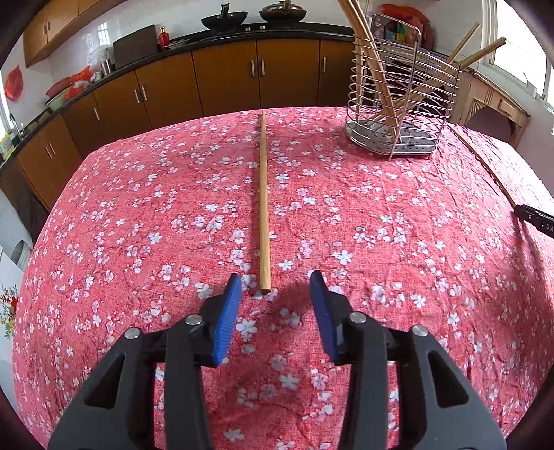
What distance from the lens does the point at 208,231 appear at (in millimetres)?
152

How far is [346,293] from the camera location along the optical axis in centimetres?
12.0

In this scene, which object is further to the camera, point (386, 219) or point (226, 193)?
point (226, 193)

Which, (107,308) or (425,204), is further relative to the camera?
(425,204)

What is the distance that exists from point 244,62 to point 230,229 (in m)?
1.238

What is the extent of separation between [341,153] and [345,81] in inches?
50.62

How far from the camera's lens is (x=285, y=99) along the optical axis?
3.876ft

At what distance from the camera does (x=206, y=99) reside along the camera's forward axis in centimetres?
110.1

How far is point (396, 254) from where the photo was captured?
0.438 ft

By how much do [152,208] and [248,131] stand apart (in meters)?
0.148

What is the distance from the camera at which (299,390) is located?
0.280 feet

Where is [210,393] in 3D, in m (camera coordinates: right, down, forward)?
(-0.035, 0.090, 0.084)

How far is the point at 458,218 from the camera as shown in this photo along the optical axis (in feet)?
0.499

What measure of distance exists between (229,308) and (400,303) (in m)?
0.103

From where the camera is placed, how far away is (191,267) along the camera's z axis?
133 mm

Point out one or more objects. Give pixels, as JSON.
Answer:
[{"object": "wire metal utensil holder", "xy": [398, 104]}]

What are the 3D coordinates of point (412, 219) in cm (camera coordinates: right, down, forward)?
(11.4, -0.4, 15.3)

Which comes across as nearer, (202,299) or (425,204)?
(202,299)
